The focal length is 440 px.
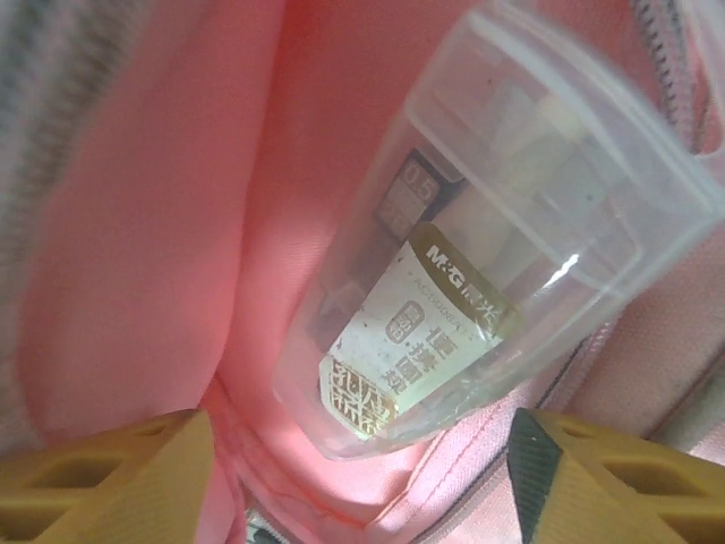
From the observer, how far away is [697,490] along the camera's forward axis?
0.063 metres

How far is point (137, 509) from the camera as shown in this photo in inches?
2.57

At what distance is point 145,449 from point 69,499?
1.4 centimetres

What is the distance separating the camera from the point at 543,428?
0.264 ft

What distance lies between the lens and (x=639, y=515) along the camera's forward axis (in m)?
0.057

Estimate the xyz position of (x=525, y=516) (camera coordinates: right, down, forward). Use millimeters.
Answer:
(32, 49, 88)

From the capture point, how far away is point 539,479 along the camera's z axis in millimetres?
80

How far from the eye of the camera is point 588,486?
65 mm

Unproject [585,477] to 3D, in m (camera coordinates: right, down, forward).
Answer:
(0.033, 0.031, 0.066)

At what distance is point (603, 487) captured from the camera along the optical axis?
6.2 cm

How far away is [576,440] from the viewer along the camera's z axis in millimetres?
77

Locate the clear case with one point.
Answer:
(476,261)

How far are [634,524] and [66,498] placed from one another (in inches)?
2.94
